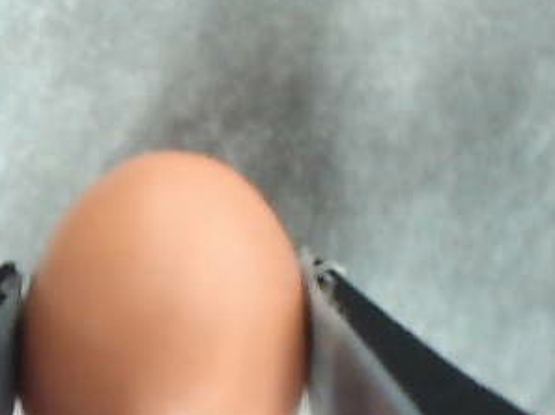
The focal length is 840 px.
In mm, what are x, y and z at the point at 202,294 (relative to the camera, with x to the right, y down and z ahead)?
(-10, 11, 108)

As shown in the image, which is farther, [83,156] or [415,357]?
[83,156]

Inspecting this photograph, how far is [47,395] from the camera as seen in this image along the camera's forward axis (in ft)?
0.360

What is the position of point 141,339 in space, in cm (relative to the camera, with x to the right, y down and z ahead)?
(-1.7, 1.6, 10.6)

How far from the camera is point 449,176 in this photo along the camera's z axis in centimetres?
14.1

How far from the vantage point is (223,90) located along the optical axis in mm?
140

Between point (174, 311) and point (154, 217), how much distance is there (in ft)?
0.044

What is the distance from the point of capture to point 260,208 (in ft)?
0.398

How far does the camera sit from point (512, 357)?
145mm

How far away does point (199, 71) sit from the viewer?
0.458ft

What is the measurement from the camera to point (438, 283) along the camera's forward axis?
14.4 centimetres

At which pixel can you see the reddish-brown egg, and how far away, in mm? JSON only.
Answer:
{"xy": [163, 339], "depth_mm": 106}

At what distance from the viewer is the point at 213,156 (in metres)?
0.141

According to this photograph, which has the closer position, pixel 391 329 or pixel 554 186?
pixel 391 329

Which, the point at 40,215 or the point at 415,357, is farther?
the point at 40,215

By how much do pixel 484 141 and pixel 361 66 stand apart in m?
0.023

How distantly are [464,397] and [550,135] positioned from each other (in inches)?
2.31
